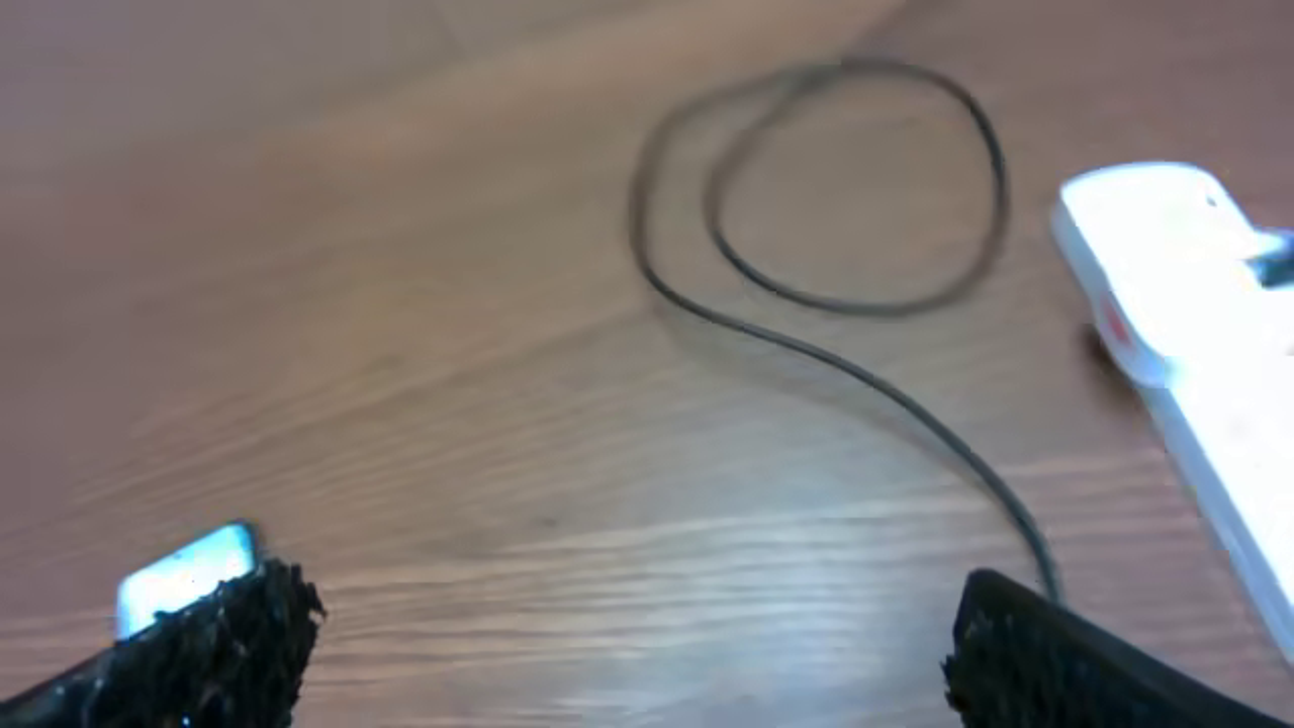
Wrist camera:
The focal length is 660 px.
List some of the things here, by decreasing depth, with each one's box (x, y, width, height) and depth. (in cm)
black cable: [629, 57, 435, 546], 40.6 cm
white power strip: [1051, 162, 243, 501], 26.7 cm

